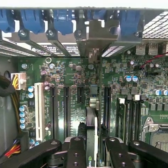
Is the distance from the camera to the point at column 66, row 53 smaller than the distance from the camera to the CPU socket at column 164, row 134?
Yes

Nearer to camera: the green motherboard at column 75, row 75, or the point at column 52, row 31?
The point at column 52, row 31

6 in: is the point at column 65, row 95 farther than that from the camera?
Yes

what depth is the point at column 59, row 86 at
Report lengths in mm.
211 mm

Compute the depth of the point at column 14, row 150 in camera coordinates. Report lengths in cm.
18.6 cm

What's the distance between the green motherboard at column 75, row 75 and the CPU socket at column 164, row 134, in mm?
169 mm

